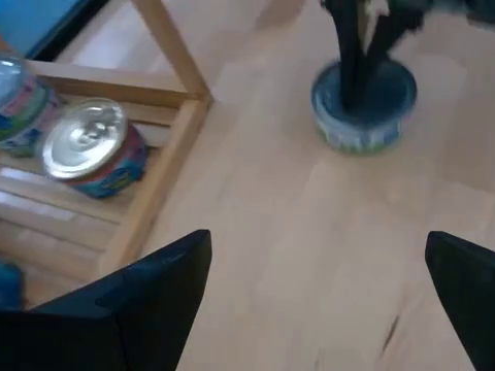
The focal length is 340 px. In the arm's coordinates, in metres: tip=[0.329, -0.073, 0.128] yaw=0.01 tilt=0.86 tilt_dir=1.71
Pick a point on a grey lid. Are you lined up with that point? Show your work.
Grey lid: pixel (85, 138)
Going straight down, the gripper lands at: (324, 312)
Offset right in the picture ≈ -0.191 m
Offset up in the picture ≈ 0.137 m
Picture right, in the arm's axes = (cos(yaw), sin(yaw)) = (cos(0.01), sin(0.01)) = (1.000, 0.010)
Picture up, in the arm's axes = (-sin(yaw), cos(yaw)) = (-0.010, 1.000)
Move = offset right × picture right + offset up × picture up = -0.191 × (1.000, 0.010) + 0.137 × (-0.010, 1.000) = (-0.192, 0.135) m
New position = tip + move = (0.329, -0.073) + (-0.192, 0.135) = (0.137, 0.062) m
Length of the move = √((-0.192)² + 0.135²) = 0.235 m
Lined up (within 0.02 m)? 0.235 ≥ 0.02, so no
